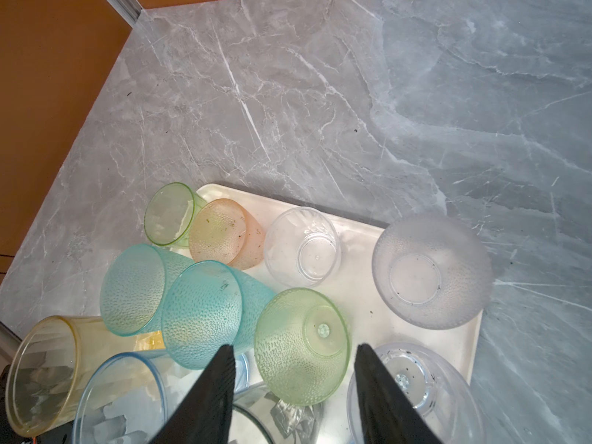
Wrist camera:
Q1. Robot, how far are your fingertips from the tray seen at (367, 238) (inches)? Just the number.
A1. 8.5

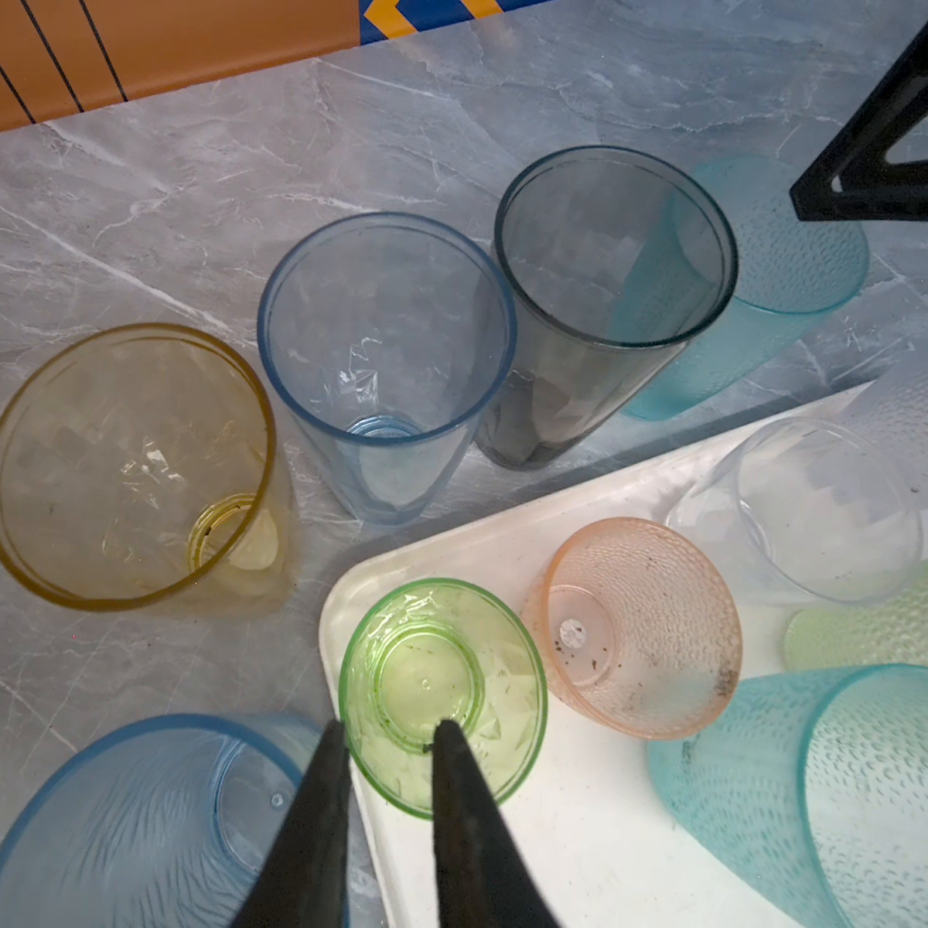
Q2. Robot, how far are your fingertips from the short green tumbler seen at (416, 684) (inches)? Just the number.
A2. 6.6

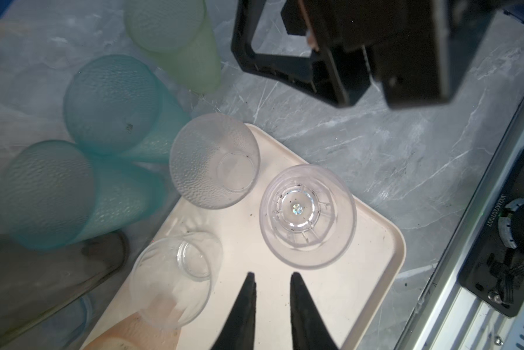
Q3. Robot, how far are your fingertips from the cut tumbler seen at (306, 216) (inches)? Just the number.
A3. 6.6

